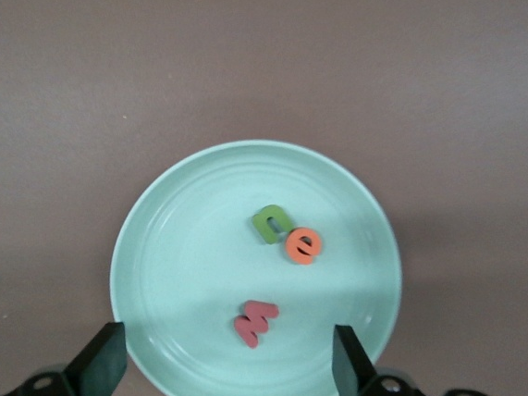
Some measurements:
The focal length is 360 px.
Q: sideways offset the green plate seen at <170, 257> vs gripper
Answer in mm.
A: 50 millimeters left
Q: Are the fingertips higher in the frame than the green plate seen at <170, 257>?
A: no
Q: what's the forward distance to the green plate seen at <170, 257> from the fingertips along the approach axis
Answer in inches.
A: 3.8 inches
